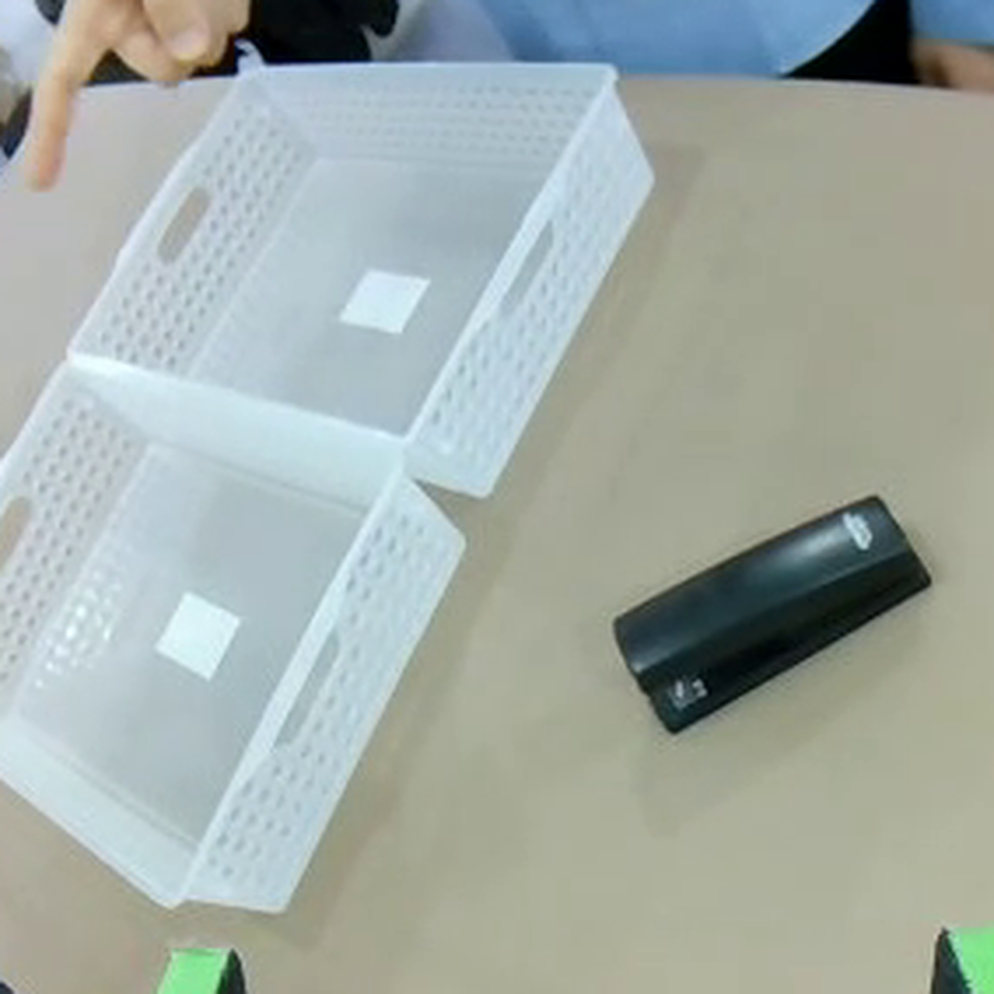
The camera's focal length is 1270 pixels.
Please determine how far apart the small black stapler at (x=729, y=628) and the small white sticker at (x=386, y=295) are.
About 32.8 cm
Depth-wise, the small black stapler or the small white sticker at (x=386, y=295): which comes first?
The small black stapler
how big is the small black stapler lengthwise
About 11.0 cm
